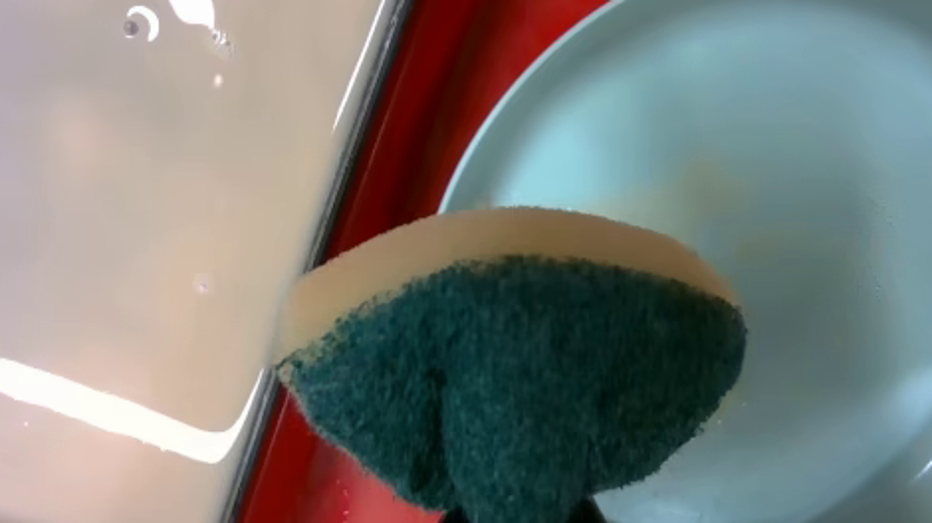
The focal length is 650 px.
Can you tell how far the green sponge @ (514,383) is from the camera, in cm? 7.6 cm
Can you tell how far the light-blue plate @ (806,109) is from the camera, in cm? 16.9 cm
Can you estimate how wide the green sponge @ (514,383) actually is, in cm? 3.9 cm
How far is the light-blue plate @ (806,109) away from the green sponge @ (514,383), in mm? 133 mm
